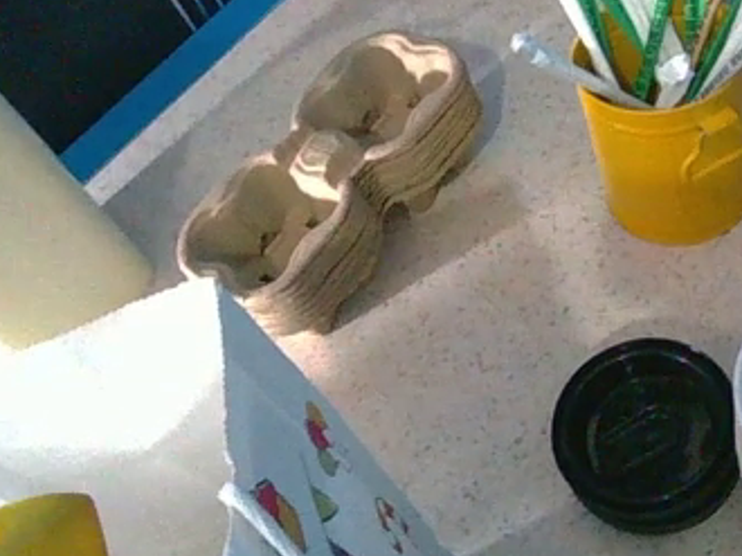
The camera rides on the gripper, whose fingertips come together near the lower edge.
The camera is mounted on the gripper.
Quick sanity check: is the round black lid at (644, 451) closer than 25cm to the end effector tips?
No.
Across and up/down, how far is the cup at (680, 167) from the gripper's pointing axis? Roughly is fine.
Right 12cm / down 11cm.
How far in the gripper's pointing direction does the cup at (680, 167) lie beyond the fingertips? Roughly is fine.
36cm.
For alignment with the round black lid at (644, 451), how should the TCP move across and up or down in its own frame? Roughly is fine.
Right 9cm / down 22cm.
